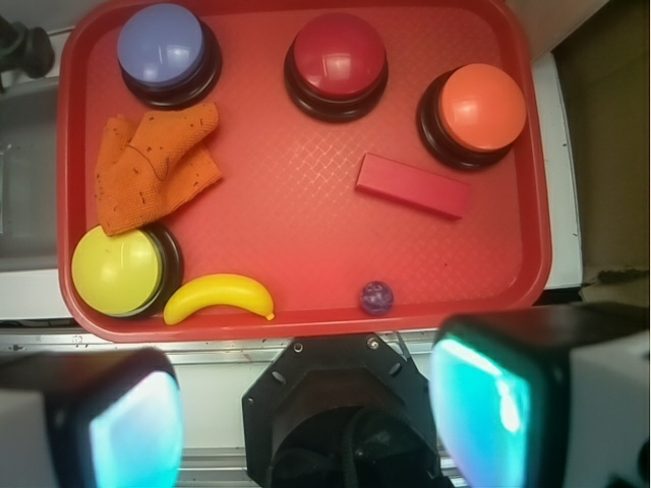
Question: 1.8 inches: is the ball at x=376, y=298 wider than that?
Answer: no

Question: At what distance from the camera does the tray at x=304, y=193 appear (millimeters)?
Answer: roughly 286 millimeters

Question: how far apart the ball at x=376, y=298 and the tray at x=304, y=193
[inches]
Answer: roughly 4.1 inches

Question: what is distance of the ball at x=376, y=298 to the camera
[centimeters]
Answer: roughly 26.1 centimeters

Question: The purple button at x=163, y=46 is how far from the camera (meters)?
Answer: roughly 0.257 meters

